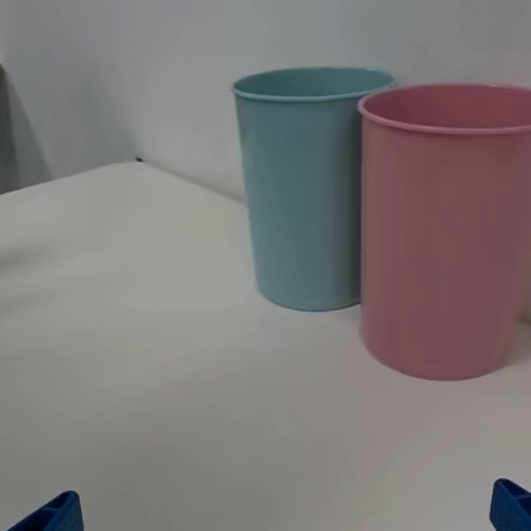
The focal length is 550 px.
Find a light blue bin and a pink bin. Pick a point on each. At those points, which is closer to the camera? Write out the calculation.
Light blue bin: at (302, 151), depth ≈ 49.7 cm
Pink bin: at (456, 207), depth ≈ 40.2 cm
Depths: 40.2 < 49.7
Closer: pink bin
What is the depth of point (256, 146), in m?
0.52
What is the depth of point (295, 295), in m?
0.59
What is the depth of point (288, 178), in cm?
51.6
